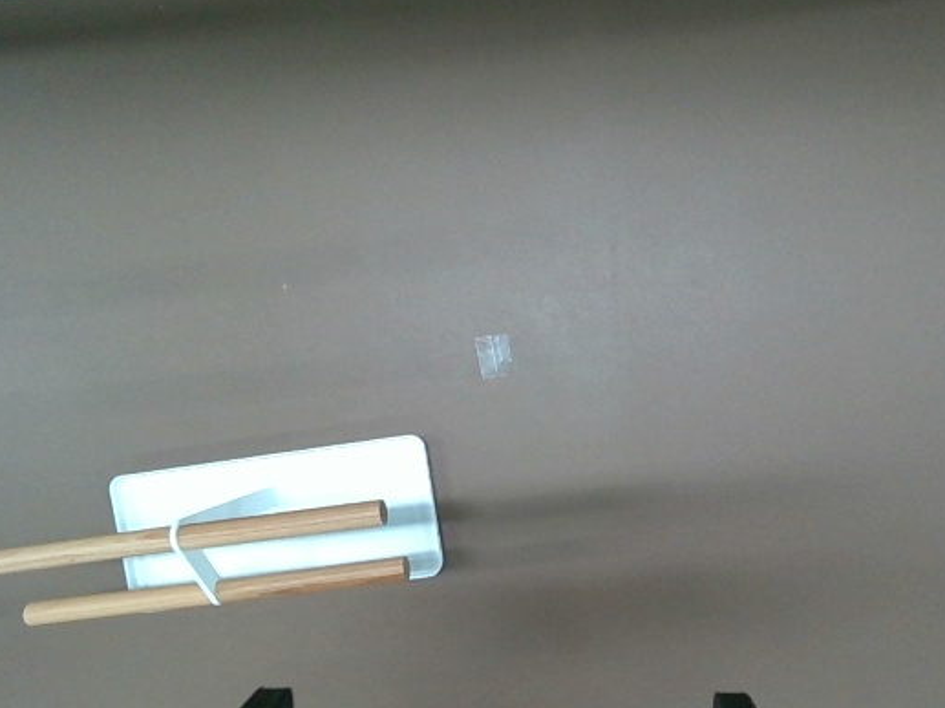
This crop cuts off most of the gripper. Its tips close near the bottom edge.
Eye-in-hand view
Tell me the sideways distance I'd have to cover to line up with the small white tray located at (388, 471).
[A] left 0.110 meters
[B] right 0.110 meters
A
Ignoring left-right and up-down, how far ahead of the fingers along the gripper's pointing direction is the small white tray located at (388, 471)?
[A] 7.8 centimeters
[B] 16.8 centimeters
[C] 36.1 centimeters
C
